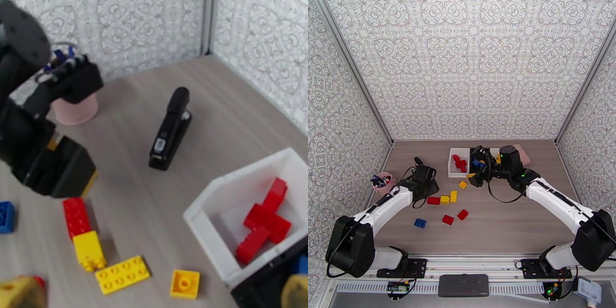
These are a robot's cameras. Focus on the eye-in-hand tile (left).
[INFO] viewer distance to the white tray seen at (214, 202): 0.36 m
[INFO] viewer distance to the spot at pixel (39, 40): 0.19 m
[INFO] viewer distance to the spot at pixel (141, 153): 0.48 m
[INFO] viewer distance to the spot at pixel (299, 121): 0.55 m
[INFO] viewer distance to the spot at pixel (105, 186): 0.43 m
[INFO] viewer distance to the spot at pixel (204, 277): 0.33 m
